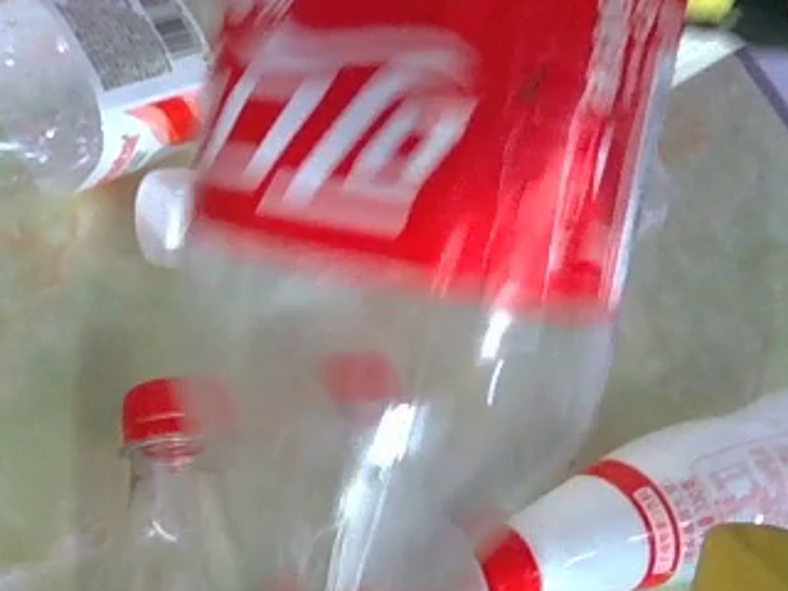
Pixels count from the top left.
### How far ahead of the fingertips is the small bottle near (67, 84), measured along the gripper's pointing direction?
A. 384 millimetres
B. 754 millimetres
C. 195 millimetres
C

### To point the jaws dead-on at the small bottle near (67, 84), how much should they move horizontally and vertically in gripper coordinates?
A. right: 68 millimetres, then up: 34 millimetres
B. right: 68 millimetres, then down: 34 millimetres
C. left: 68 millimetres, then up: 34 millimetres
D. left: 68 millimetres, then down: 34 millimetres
D

